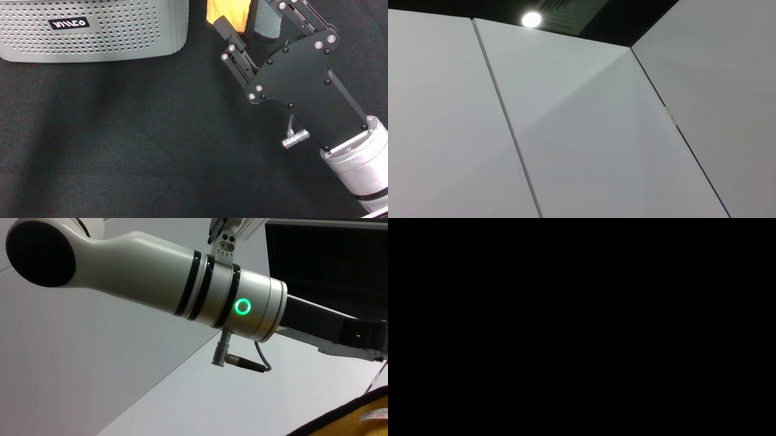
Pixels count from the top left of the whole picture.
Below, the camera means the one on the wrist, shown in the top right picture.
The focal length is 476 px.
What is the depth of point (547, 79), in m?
0.77
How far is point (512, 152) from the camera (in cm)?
62.4
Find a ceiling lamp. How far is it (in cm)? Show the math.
Pixel: (531, 18)
Edge pixels: (521, 19), (541, 19)
Span in the image = 541 − 521 = 20 px
Physical span ≈ 11.6 cm
Distance from the camera = focal length × physical span / span in the image = 476 × 11.6 / 20 = 276.1 cm
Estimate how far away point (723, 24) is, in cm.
83.8
